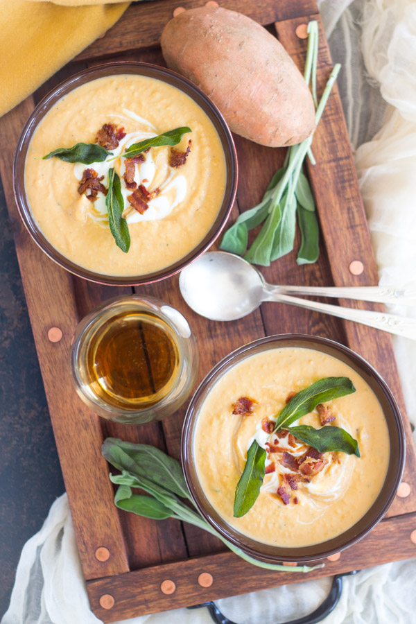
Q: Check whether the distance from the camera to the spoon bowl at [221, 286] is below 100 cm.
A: yes
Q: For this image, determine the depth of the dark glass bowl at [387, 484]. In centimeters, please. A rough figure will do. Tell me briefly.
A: 57 cm from the camera.
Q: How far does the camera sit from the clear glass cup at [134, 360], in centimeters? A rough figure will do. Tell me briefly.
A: 61 cm.
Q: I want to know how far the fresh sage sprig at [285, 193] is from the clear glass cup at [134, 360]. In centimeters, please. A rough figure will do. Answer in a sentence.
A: My estimate is 17 cm.
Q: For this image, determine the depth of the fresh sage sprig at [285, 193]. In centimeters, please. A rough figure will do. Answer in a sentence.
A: The fresh sage sprig at [285, 193] sits about 62 cm away.
